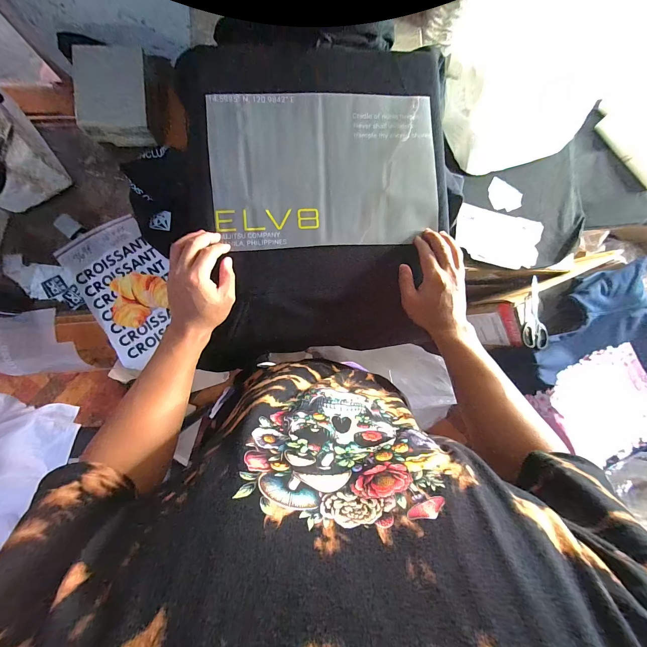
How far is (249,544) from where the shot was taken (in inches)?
6.23

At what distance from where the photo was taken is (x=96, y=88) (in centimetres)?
61.4

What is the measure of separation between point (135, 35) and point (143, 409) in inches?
33.34

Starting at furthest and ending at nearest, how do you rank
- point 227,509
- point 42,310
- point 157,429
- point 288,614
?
1. point 42,310
2. point 157,429
3. point 227,509
4. point 288,614

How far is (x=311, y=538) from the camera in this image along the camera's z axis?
0.166 meters

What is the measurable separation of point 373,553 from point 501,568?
0.210ft

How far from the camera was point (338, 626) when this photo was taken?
0.431 ft

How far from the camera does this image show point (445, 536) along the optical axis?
165mm

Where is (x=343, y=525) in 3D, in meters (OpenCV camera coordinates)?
(0.012, 0.121, 0.176)

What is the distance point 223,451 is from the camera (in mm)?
235

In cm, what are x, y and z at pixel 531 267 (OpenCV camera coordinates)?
(53.4, -14.4, 75.7)

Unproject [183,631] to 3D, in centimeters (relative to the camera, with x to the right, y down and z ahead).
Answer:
(-6.1, 13.5, 12.9)

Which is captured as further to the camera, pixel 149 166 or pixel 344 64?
pixel 149 166

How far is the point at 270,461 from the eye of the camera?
22.0cm

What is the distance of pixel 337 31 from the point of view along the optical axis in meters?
0.458

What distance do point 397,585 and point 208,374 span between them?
135.2cm

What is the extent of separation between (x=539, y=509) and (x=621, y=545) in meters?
0.074

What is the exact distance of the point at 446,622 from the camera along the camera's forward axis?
0.435ft

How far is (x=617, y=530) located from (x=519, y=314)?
0.603 meters

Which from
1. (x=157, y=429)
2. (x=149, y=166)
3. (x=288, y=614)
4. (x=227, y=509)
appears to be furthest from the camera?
(x=149, y=166)

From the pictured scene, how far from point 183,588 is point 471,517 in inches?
6.28

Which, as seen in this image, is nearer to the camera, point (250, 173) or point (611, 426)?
point (250, 173)
